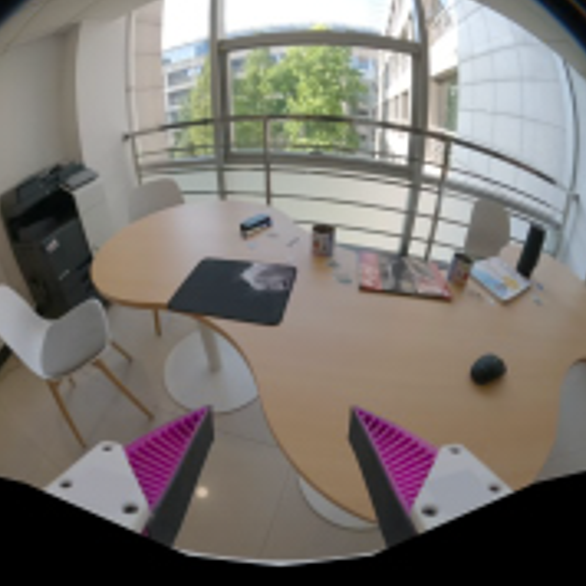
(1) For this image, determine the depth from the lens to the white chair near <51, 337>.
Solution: Its depth is about 96 cm.
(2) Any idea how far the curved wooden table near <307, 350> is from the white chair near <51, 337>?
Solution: approx 121 cm
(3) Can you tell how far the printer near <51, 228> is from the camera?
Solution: Maybe 129 cm.
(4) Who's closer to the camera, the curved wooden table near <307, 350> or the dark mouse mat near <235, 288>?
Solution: The curved wooden table is in front.
